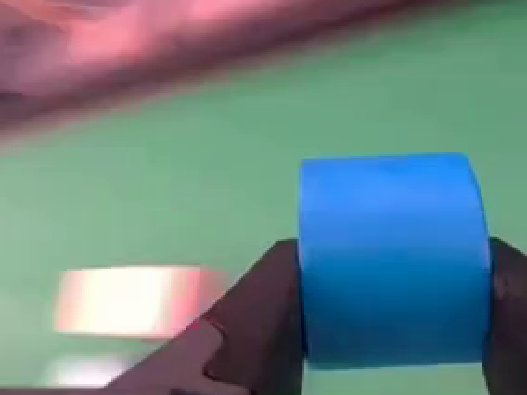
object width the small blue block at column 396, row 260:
29 mm
